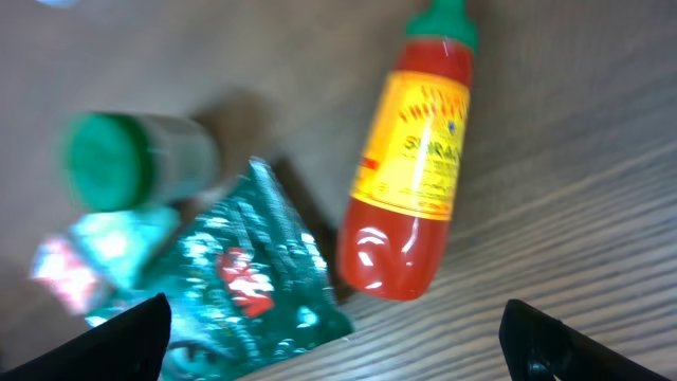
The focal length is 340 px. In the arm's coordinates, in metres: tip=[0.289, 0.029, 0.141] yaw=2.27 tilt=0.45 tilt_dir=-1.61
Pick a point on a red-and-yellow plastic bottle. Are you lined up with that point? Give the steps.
Red-and-yellow plastic bottle: pixel (400, 206)
Spot straight below the gripper: (397, 231)
Gap right in the image ≈ 0.001 m
Gap up in the image ≈ 0.014 m
Image right, in the arm's axes = (cos(yaw), sin(yaw)) = (cos(2.27), sin(2.27)) = (-0.644, 0.765)
Image up, in the arm's axes = (-sin(yaw), cos(yaw)) = (-0.765, -0.644)
Move = gap right × image right + gap up × image up = 0.001 × (-0.644, 0.765) + 0.014 × (-0.765, -0.644) = (-0.011, -0.008) m
New position = tip + move = (0.289, 0.029) + (-0.011, -0.008) = (0.278, 0.021) m
Length of the move = √((-0.011)² + (-0.008)²) = 0.014 m
Lined up (within 0.02 m)? 0.014 < 0.02, so yes
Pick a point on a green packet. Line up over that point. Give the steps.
Green packet: pixel (240, 276)
Spot straight below the gripper: (397, 231)
Gap right in the image ≈ -0.129 m
Gap up in the image ≈ -0.057 m
Image right, in the arm's axes = (cos(yaw), sin(yaw)) = (cos(2.27), sin(2.27)) = (-0.644, 0.765)
Image up, in the arm's axes = (-sin(yaw), cos(yaw)) = (-0.765, -0.644)
Move = gap right × image right + gap up × image up = -0.129 × (-0.644, 0.765) + (-0.057) × (-0.765, -0.644) = (0.127, -0.062) m
New position = tip + move = (0.289, 0.029) + (0.127, -0.062) = (0.416, -0.033) m
Length of the move = √(0.127² + (-0.062)²) = 0.141 m
Lined up before the move (within 0.02 m)? 0.141 ≥ 0.02, so no
